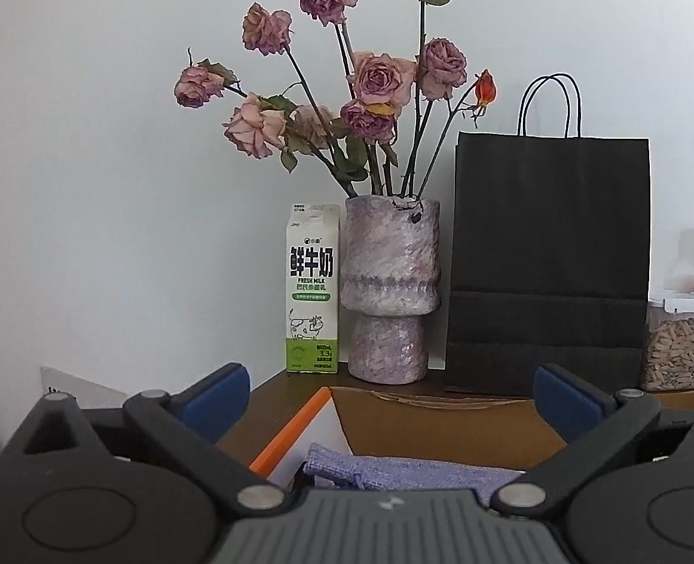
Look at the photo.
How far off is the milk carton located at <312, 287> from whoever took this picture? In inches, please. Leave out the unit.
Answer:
23.6
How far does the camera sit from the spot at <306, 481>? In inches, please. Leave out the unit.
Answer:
10.3
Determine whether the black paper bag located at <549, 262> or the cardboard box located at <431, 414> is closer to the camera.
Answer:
cardboard box
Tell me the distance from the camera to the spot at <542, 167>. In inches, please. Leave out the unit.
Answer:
19.6
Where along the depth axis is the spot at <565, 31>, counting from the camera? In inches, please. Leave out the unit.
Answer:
21.4
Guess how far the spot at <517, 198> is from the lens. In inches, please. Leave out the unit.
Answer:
20.0
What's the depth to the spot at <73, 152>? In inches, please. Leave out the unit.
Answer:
33.2
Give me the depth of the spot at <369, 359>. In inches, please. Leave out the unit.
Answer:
22.7
